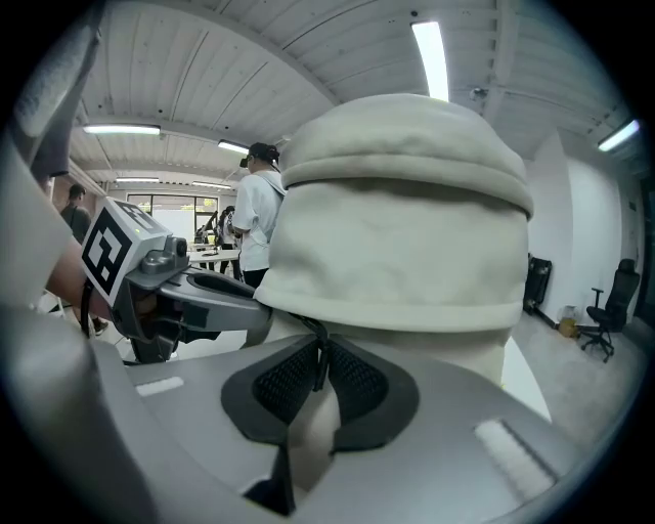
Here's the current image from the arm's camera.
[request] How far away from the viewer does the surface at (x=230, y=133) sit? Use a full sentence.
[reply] Looking through the camera, the surface at (x=230, y=133) is about 206.4 cm away.
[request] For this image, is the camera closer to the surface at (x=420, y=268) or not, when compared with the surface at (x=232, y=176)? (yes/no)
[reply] Yes
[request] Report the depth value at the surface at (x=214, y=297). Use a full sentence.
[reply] The surface at (x=214, y=297) lies at roughly 11.9 cm from the camera.
